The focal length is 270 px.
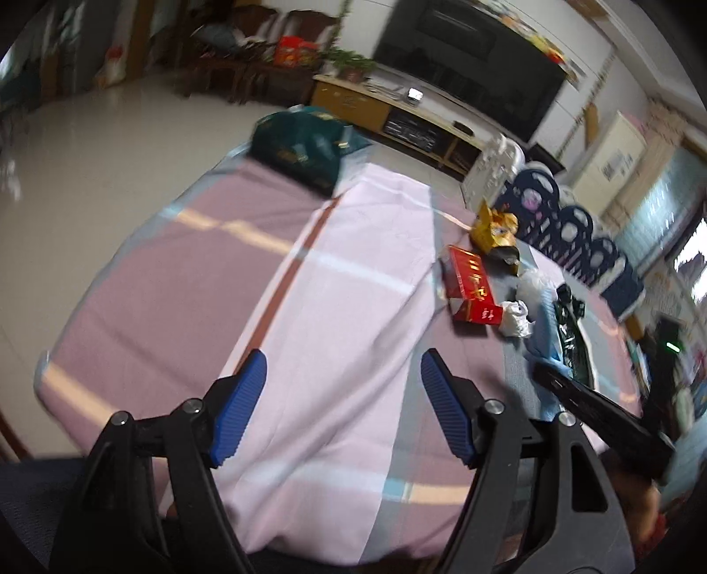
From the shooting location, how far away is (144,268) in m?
0.191

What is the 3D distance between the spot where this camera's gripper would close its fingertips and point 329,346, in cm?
8.3

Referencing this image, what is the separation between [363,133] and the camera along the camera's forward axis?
2009 mm

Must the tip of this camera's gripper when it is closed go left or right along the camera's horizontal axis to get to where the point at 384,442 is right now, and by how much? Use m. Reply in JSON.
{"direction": "right", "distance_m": 0.031}

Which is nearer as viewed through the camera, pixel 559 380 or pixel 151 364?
pixel 151 364

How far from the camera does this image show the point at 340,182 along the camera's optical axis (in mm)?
333

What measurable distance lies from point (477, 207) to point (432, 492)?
1.740 metres

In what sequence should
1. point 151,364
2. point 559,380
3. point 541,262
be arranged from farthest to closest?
point 541,262, point 559,380, point 151,364

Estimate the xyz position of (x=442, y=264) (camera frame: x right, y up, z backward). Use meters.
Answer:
(0.122, 0.023, -0.313)

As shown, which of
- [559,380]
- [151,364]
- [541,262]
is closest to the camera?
[151,364]

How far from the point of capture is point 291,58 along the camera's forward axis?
1.562m

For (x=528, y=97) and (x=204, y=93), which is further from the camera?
(x=204, y=93)

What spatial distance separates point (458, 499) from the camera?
0.488ft

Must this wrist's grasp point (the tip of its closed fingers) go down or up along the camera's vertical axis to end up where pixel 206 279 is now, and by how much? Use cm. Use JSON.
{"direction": "up", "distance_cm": 3.8}

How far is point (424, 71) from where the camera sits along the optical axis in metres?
1.757

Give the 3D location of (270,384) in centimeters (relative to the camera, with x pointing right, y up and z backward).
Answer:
(-5.0, -7.0, -17.6)

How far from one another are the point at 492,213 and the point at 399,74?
2265 mm

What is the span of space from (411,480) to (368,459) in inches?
1.51

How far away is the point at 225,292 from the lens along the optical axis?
209mm

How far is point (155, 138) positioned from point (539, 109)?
3.132m

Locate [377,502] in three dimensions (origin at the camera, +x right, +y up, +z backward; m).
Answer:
(0.024, -0.147, -0.138)

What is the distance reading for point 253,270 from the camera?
9.16 inches

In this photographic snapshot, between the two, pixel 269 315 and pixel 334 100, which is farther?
pixel 334 100

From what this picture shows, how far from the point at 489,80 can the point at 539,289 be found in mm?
2464

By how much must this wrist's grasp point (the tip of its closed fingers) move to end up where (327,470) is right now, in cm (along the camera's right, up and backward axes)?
(-0.9, -8.6, -1.5)

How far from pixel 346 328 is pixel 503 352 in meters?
0.193

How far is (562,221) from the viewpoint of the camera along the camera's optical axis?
1.212 metres
